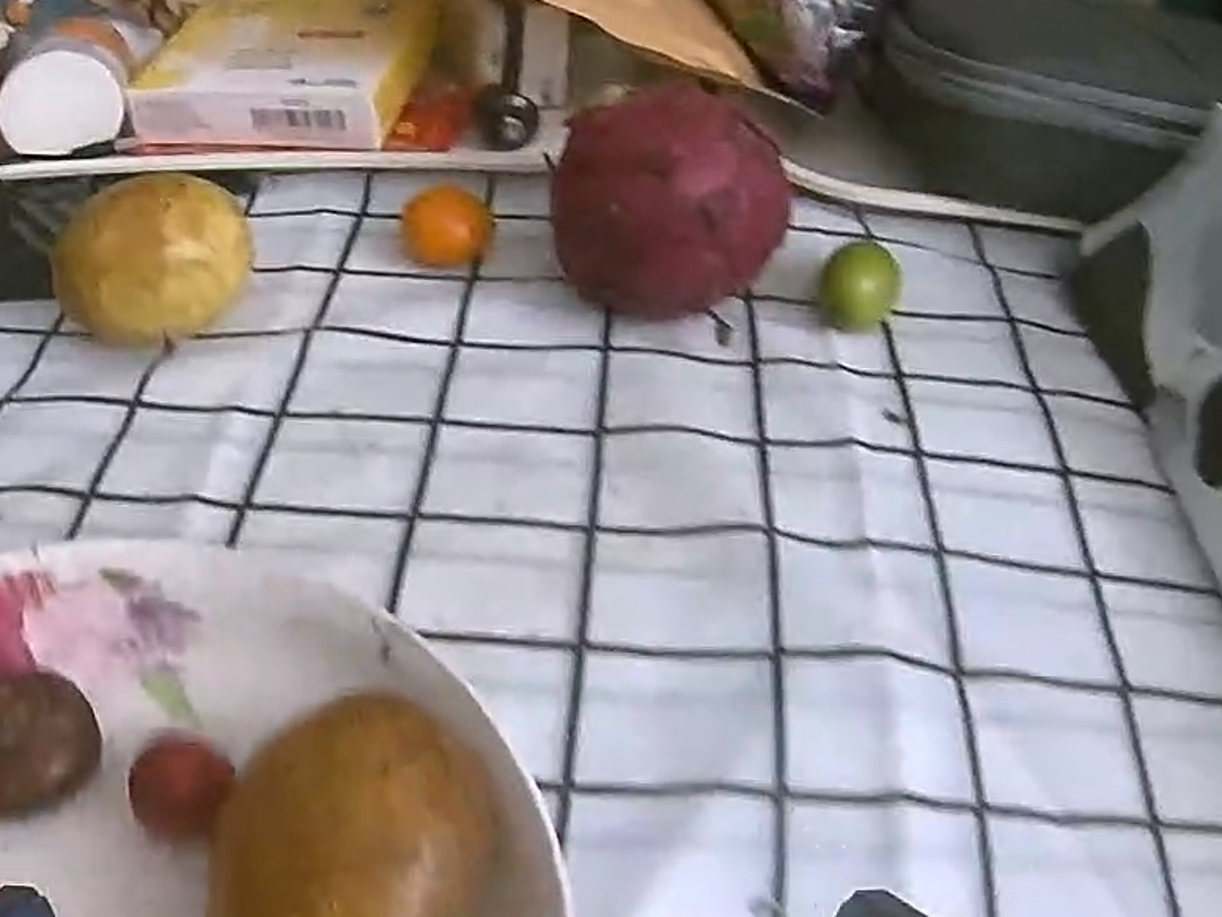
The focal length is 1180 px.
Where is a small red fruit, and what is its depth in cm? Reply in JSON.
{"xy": [178, 787], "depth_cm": 23.0}
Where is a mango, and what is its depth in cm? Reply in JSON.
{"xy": [351, 889], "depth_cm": 19.1}
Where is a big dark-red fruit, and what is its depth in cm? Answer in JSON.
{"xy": [667, 197], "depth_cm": 32.0}
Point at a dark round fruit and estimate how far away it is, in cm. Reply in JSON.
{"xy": [21, 740], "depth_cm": 23.3}
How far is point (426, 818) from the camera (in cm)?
19.8
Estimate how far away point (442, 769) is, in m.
0.204
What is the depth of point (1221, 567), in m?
0.274
